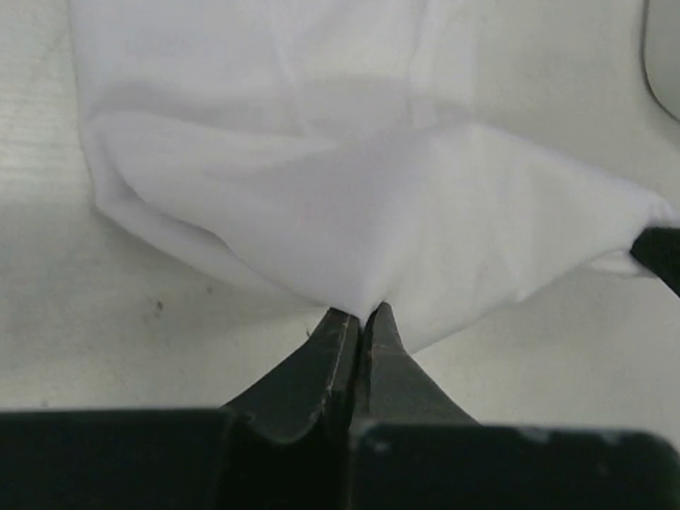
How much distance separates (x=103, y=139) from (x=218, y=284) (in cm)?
8.2

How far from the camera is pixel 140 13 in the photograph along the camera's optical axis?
24.0cm

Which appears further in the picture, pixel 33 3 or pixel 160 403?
pixel 160 403

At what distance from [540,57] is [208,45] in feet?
0.806

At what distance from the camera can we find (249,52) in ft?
0.868

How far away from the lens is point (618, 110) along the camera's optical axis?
0.442 meters

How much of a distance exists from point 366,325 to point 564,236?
120mm

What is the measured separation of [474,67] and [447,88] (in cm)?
3.2

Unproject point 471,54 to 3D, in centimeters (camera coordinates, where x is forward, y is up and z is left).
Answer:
(34.6, 12.7, -8.4)

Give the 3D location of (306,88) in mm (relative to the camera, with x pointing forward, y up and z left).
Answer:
(282, 84, 17)

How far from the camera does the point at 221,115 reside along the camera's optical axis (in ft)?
0.854

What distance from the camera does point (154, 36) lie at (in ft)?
0.798

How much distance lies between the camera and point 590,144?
0.426 metres

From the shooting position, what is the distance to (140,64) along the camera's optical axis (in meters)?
0.241

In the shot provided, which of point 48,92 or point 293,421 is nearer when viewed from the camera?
point 293,421

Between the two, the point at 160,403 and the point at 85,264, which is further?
the point at 160,403

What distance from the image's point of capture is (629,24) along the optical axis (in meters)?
0.441
